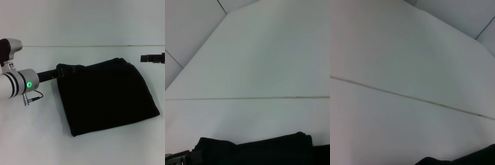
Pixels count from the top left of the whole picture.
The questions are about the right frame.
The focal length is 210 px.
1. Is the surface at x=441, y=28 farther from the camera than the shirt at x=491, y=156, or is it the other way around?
the surface at x=441, y=28
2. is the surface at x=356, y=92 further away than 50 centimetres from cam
no
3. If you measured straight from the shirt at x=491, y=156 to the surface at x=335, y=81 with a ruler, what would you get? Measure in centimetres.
24.7 centimetres
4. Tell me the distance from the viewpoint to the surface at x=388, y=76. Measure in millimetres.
334 millimetres
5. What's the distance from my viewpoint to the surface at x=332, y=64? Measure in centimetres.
27.4 centimetres
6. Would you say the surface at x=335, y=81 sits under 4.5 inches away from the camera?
no
